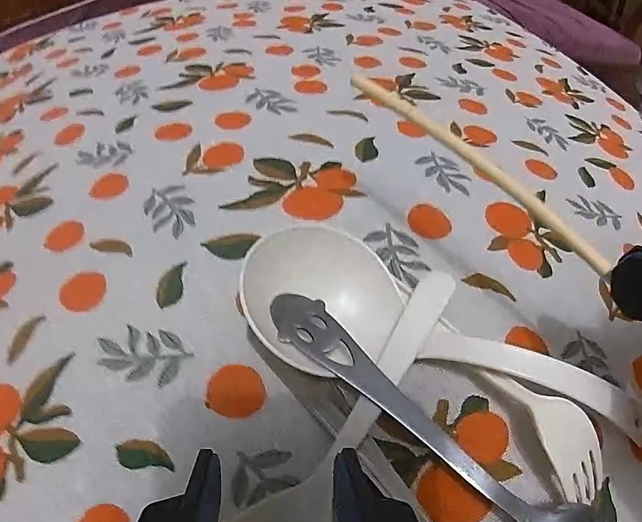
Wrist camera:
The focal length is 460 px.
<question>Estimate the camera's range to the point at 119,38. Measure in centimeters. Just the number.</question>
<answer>36.8</answer>
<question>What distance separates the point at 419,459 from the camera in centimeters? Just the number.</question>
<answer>14.2</answer>
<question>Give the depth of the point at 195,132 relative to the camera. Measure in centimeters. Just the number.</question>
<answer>25.6</answer>
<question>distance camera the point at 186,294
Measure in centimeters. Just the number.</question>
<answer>18.0</answer>
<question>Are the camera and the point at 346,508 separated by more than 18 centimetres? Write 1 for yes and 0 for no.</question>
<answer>0</answer>
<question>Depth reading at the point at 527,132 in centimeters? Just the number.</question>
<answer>28.2</answer>
